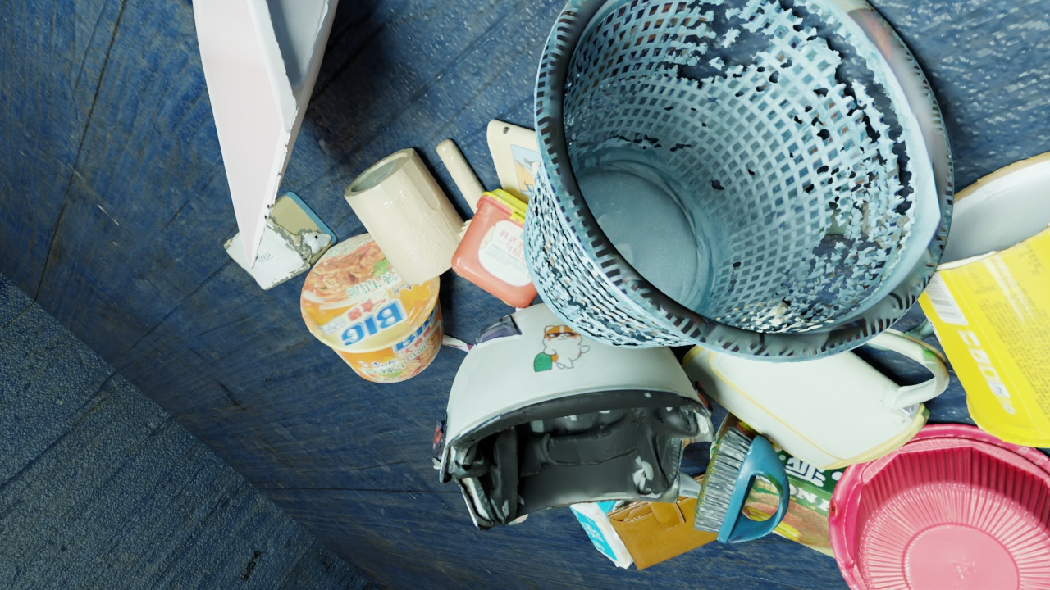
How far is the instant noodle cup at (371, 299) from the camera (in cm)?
84.2
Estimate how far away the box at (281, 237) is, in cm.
95.5
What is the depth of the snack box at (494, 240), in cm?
65.5
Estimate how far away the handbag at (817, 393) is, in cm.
58.3
